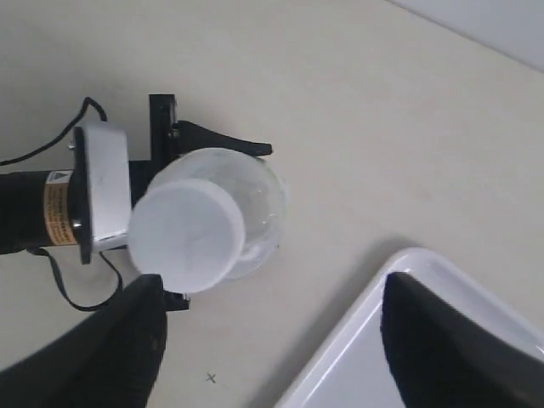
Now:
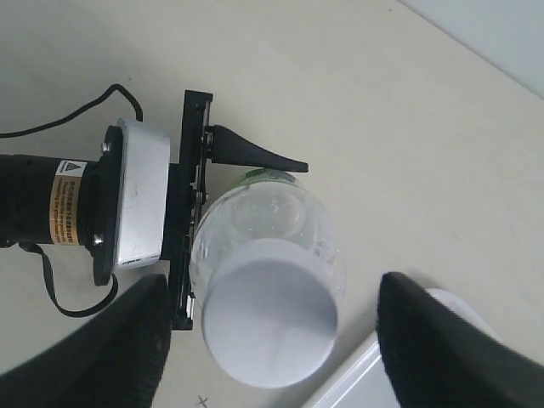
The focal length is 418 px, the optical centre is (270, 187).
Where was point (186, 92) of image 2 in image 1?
[150, 96]
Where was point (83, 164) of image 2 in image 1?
[69, 172]
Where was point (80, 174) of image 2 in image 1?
[66, 181]
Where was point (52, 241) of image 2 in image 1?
[53, 243]
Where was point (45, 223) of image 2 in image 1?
[43, 227]
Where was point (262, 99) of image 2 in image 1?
[231, 96]
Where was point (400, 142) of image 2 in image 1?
[364, 112]
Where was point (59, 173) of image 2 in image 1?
[48, 182]
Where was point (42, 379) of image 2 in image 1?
on the gripper
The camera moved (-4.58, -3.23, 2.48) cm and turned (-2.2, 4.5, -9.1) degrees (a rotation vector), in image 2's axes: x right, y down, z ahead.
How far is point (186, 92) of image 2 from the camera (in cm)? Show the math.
Same point in image 1: (150, 96)
Lens distortion: small
Without the rotation = (150, 96) rotated by (2.2, -4.5, 9.1) degrees = (130, 55)
Shift in x = 130 − 186 = -56 px
Pixels from centre = 130 − 270 = -140 px
Depth = (focal length × move right − pixels from centre × move ahead) ÷ shift = (418 × (-4.58) − (-140) × 2.48) ÷ (-56) = (-1914.44 − (-347.2)) ÷ (-56) = -1567.24 ÷ (-56) = 28.0 cm
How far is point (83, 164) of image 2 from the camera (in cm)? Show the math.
Same point in image 1: (69, 172)
Lens distortion: small
Without the rotation = (69, 172) rotated by (2.2, -4.5, 9.1) degrees = (33, 119)
Shift in x = 33 − 83 = -50 px
Pixels from centre = 33 − 270 = -237 px
Depth = (focal length × move right − pixels from centre × move ahead) ÷ shift = (418 × (-4.58) − (-237) × 2.48) ÷ (-50) = (-1914.44 − (-587.76)) ÷ (-50) = -1326.68 ÷ (-50) = 26.5 cm
